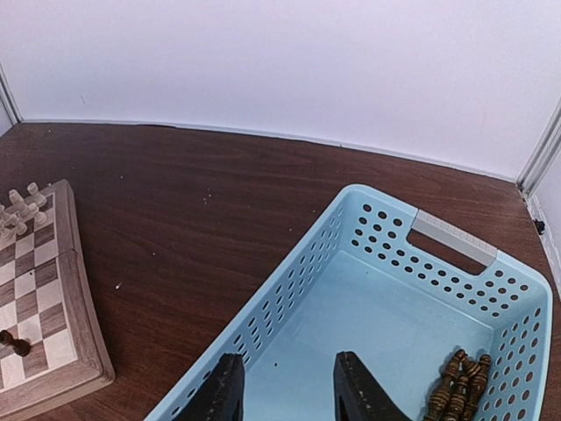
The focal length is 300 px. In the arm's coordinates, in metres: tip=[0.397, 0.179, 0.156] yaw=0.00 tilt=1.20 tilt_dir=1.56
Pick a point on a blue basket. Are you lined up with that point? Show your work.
Blue basket: pixel (357, 289)
Spot straight below the gripper: (287, 411)
Gap right in the image: about 0.068 m
Gap up in the image: about 0.109 m
Image right, in the arm's axes = (cos(yaw), sin(yaw)) = (cos(0.00), sin(0.00)) = (1.000, 0.000)
Image up, in the arm's axes = (-sin(yaw), cos(yaw)) = (0.000, 1.000)
Move = gap right * image right + gap up * image up = 0.068 * (1.000, 0.000) + 0.109 * (0.000, 1.000) = (0.068, 0.109) m
New position = tip + move = (0.397, 0.179) + (0.068, 0.109) = (0.465, 0.288) m
Distance to move = sqrt(0.068^2 + 0.109^2) = 0.128 m
Lined up (within 0.02 m)? 0.128 >= 0.02, so no
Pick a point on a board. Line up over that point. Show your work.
Board: pixel (47, 310)
Spot straight below the gripper: (287, 411)
Gap right in the image: about -0.227 m
Gap up in the image: about 0.054 m
Image right, in the arm's axes = (cos(yaw), sin(yaw)) = (cos(0.00), sin(0.00)) = (1.000, 0.000)
Image up, in the arm's axes = (-sin(yaw), cos(yaw)) = (0.000, 1.000)
Move = gap right * image right + gap up * image up = -0.227 * (1.000, 0.000) + 0.054 * (0.000, 1.000) = (-0.227, 0.054) m
New position = tip + move = (0.397, 0.179) + (-0.227, 0.054) = (0.170, 0.233) m
Distance to move = sqrt((-0.227)^2 + 0.054^2) = 0.233 m
Lined up already (within 0.02 m)? 0.233 >= 0.02, so no
